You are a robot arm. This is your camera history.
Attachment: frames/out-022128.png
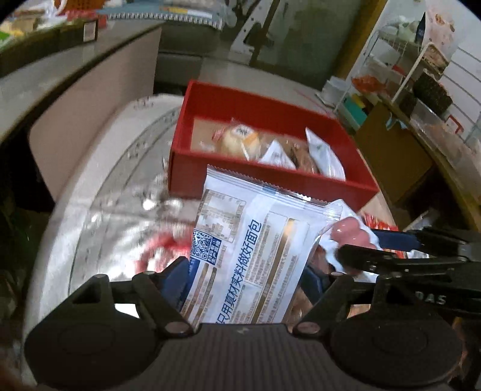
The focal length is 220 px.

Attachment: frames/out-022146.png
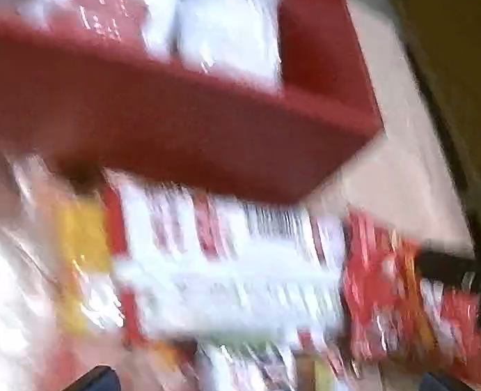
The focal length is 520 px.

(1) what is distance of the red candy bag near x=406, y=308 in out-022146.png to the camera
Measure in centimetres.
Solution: Around 23.9 cm
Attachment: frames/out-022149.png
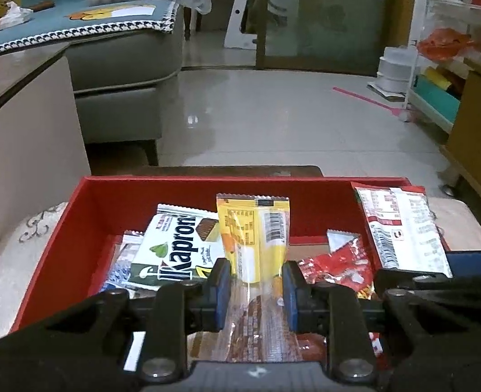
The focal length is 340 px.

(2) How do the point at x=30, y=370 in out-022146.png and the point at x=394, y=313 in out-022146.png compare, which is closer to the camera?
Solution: The point at x=30, y=370 in out-022146.png
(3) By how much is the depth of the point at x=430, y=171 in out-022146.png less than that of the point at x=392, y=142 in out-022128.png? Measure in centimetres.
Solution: 36.4 cm
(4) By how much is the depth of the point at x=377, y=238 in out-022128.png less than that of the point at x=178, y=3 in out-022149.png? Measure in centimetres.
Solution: 70.9 cm
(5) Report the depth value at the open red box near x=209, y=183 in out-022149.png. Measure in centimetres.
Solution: Around 26.6 cm
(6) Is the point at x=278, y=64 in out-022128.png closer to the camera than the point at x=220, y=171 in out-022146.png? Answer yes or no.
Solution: No
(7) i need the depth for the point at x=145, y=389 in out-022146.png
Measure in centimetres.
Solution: Around 17.6 cm
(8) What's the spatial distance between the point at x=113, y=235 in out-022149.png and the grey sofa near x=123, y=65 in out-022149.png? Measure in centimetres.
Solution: Around 49.4 cm
